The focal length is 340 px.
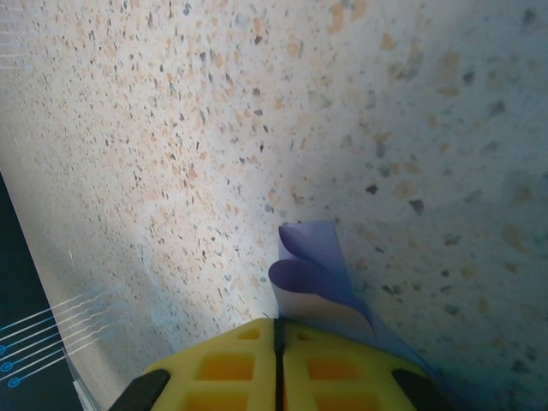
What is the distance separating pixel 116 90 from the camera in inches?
4.97

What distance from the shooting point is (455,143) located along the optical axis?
0.05 meters

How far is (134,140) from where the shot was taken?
5.05 inches

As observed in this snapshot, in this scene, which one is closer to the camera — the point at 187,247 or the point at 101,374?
the point at 187,247

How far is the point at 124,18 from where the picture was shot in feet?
0.35

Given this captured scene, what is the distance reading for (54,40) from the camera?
159 millimetres

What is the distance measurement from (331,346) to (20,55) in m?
0.26

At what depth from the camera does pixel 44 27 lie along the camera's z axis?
0.17m

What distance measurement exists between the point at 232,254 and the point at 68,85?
0.13m

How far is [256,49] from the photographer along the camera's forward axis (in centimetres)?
7.0

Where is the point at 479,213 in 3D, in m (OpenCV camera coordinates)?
(0.030, 0.001, 0.049)

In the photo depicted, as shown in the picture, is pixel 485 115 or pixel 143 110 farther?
pixel 143 110

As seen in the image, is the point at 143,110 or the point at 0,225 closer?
the point at 143,110

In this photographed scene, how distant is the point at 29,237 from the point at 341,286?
0.58 m

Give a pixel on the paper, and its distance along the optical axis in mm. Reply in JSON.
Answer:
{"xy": [313, 272], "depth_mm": 78}

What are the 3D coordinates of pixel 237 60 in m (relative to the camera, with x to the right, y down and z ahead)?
(-0.009, -0.034, 0.075)

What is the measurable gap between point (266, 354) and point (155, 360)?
162mm

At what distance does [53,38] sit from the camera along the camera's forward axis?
0.521 feet
